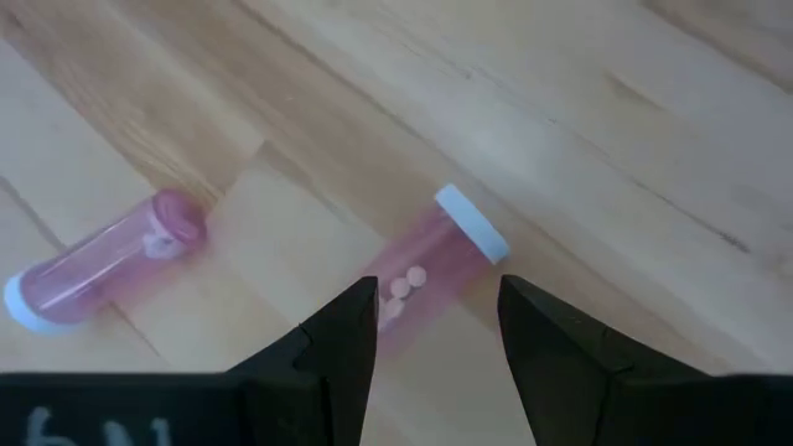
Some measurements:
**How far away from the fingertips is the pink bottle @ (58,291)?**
I'd put it at 13.5 centimeters.

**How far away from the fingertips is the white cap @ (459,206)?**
I'd put it at 3.0 centimeters.

